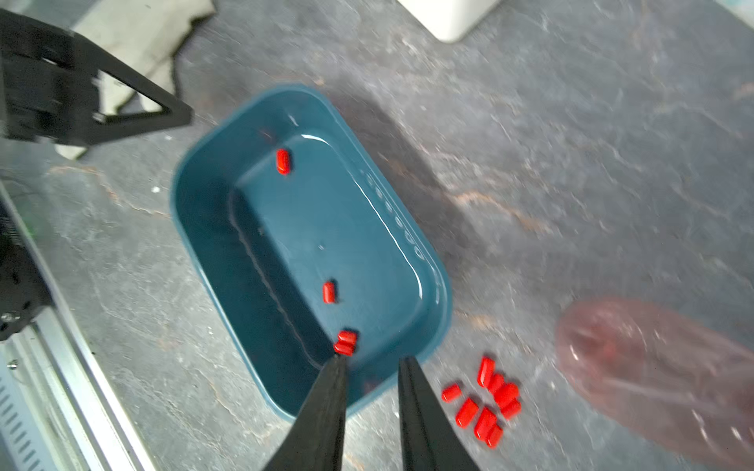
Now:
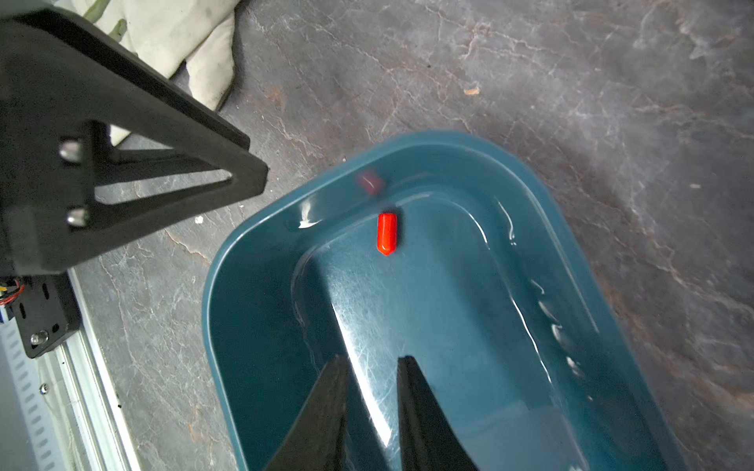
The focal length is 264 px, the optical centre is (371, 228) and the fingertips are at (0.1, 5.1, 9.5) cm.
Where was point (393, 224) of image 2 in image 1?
[285, 155]
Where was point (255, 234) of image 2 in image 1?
[196, 160]
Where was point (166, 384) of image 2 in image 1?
[136, 316]
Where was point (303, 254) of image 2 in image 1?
[233, 185]
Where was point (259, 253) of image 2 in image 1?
[203, 178]
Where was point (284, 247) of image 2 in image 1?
[219, 177]
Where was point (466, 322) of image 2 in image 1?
[337, 203]
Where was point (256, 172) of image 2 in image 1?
[185, 110]
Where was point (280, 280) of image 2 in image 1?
[219, 203]
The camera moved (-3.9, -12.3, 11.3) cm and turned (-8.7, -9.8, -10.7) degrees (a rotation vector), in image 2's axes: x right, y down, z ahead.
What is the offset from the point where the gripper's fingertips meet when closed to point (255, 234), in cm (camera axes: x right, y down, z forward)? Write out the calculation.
In image 1: (196, 160)
Lens distortion: small
With the camera's turn undone = (196, 160) rotated by (8.7, 9.8, 10.7) degrees = (265, 97)
Parallax in y = 97 - 234 = -137 px
Pixels from centre = 97 - 228 = -131 px
Depth = (focal length · move down - pixels from centre · move ahead) / parallax = (264 · (-12.3) - (-131) · 11.3) / (-137) = (-3247.2 - (-1480.3)) / (-137) = -1766.9 / (-137) = 12.9 cm
Right of the camera = (x - centre x) · depth / focal length = (255 - 371) · 12.9 / 264 = -5.7 cm
Down from the camera = (y - centre y) · depth / focal length = (234 - 228) · 12.9 / 264 = 0.3 cm
From the fingertips = (right, down, depth) - fingertips = (-5.7, 0.3, 12.9) - (0.1, 5.1, 9.5) = (-5.8, -4.8, 3.4) cm
Between the fingers? no
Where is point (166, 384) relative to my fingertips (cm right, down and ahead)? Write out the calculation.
In image 1: (136, 316)
Lens distortion: small
With the camera's turn undone = (136, 316) rotated by (8.7, 9.8, 10.7) degrees = (204, 231)
Parallax in y = 231 - 384 = -153 px
Pixels from centre = 231 - 228 = 3 px
Depth = (focal length · move down - pixels from centre · move ahead) / parallax = (264 · (-12.3) - 3 · 11.3) / (-153) = (-3247.2 - 33.9) / (-153) = -3281.1 / (-153) = 21.4 cm
Right of the camera ≈ -16.7 cm
Down from the camera ≈ 11.9 cm
From the fingertips = (right, down, depth) - fingertips = (-16.7, 11.9, 21.4) - (0.1, 5.1, 9.5) = (-16.8, 6.8, 11.9) cm
Between the fingers? no
